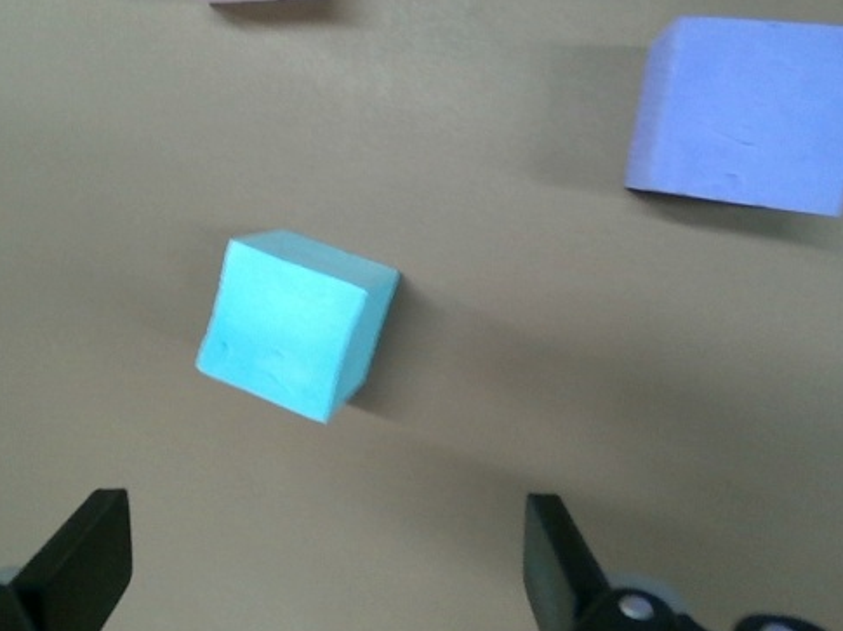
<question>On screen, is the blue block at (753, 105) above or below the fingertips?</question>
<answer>The blue block at (753, 105) appears above the fingertips in the picture.</answer>
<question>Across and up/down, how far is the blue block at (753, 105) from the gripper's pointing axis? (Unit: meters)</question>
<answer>Move 0.138 meters right and 0.105 meters up.</answer>
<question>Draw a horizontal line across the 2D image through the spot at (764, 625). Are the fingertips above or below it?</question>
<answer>In the 2D image, the fingertips are above the spot at (764, 625).</answer>
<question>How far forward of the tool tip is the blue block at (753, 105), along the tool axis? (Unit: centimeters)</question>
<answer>7.2 centimeters more.</answer>
